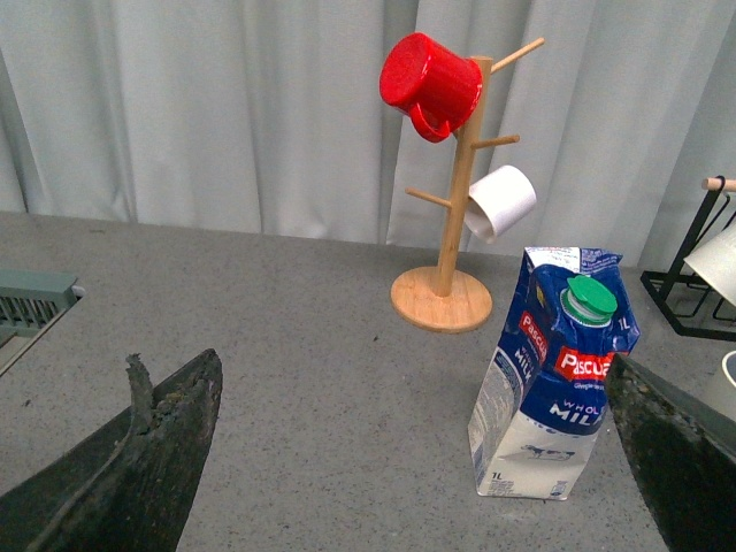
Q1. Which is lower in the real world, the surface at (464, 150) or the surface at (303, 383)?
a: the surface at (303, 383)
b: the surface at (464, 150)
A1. a: the surface at (303, 383)

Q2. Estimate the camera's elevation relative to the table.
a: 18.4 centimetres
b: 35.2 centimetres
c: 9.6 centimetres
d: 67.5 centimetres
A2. b: 35.2 centimetres

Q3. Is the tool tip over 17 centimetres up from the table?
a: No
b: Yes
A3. b: Yes

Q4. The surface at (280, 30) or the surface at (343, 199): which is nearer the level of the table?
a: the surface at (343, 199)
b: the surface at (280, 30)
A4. a: the surface at (343, 199)

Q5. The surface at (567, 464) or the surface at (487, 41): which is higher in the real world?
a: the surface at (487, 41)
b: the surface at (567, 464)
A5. a: the surface at (487, 41)

